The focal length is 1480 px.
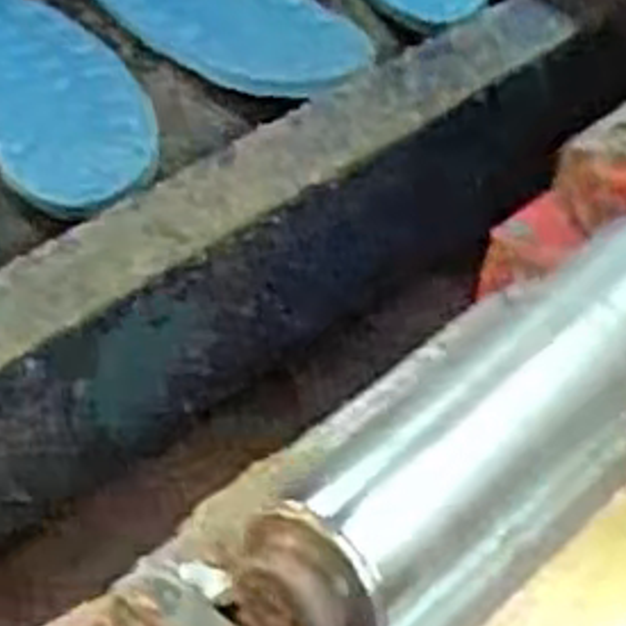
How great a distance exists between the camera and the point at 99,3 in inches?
28.42

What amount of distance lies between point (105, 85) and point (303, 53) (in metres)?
0.098

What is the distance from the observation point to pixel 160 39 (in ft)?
2.337

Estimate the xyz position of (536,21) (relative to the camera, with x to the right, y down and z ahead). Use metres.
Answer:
(0.113, -0.146, 0.752)

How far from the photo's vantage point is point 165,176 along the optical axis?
2.091 feet

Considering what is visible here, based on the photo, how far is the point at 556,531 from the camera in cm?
39.6

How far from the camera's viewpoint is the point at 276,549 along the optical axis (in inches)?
12.40

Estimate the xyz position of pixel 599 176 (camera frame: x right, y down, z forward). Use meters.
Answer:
(0.090, -0.042, 0.463)

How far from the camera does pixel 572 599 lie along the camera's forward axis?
383mm

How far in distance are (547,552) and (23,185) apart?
32.0 centimetres

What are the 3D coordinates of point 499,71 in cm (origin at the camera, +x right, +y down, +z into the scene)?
(9.0, -11.6, 71.9)

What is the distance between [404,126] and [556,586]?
0.337m

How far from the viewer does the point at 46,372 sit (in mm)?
561

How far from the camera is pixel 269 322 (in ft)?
2.168

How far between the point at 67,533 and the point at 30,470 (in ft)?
0.238

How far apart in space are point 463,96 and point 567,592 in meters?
0.364

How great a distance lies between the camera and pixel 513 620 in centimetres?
37.5
